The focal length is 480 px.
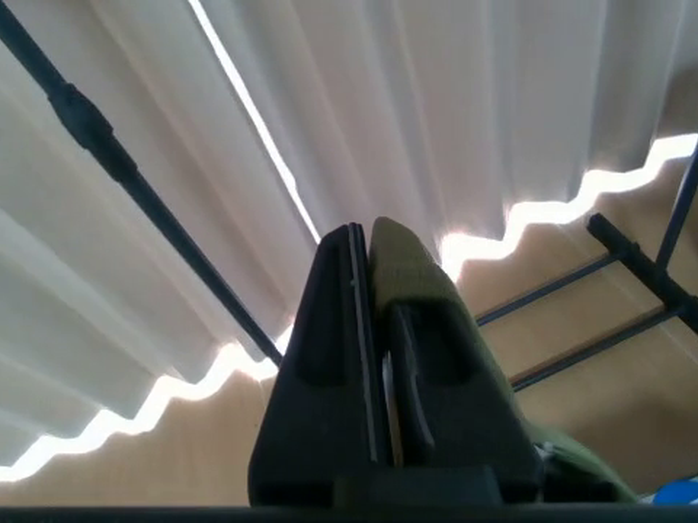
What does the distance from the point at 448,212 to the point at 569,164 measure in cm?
27.5

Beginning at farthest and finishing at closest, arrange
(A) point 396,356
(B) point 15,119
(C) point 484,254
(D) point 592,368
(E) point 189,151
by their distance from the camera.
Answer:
1. (C) point 484,254
2. (D) point 592,368
3. (E) point 189,151
4. (B) point 15,119
5. (A) point 396,356

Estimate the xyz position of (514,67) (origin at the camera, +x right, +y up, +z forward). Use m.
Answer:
(0.284, 0.336, 0.835)

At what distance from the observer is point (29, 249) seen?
73.7 centimetres

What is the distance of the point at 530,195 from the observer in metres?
1.106

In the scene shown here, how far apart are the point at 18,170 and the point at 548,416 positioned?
3.216ft

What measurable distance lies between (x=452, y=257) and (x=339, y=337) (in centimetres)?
108.9

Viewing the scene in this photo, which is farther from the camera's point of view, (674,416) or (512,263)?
(512,263)

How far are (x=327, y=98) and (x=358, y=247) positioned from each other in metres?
0.681

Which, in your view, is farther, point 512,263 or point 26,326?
point 512,263

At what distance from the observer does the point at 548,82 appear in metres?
0.877

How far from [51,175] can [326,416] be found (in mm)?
766

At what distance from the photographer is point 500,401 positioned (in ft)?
0.269

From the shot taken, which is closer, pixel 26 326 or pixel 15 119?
pixel 15 119

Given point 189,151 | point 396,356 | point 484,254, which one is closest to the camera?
point 396,356

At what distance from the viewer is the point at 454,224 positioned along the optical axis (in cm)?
109.3

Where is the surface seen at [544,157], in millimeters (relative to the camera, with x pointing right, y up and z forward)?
(409, 219, 1020)

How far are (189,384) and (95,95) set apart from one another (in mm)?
756

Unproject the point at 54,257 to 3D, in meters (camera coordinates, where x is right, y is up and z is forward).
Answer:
(-0.482, 0.006, 0.758)

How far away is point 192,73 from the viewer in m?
0.640

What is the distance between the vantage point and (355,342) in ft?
0.305

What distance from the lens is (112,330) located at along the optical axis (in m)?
0.961

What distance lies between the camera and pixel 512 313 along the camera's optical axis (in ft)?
3.467
